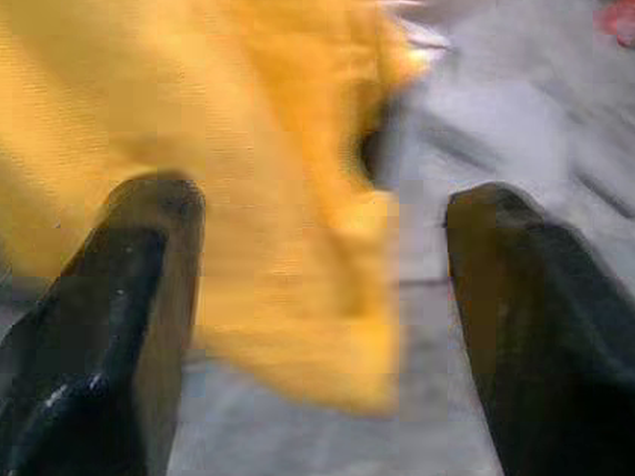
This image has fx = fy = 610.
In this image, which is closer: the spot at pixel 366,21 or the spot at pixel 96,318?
The spot at pixel 96,318.
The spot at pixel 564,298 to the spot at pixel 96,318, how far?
4.8 cm.
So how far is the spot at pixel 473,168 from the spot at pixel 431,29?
91.5 cm.
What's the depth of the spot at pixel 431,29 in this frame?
34.3 cm.
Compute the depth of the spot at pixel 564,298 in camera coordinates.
6.5 cm.
